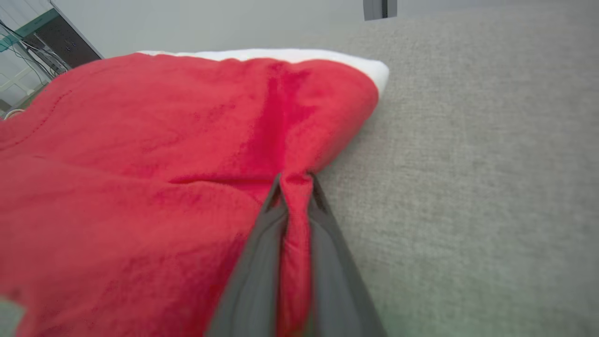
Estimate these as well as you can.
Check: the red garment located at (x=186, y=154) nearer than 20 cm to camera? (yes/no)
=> Yes.
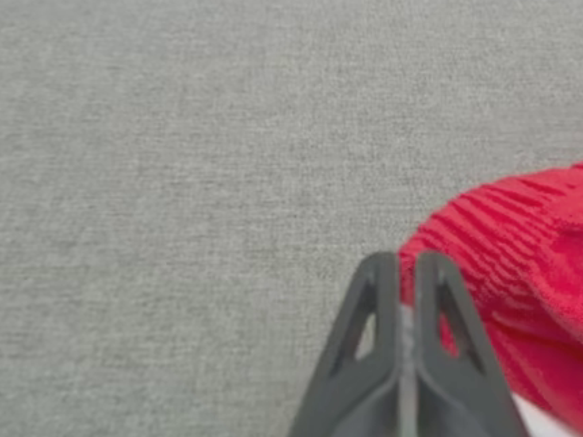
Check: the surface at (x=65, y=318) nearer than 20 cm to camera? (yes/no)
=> Yes.
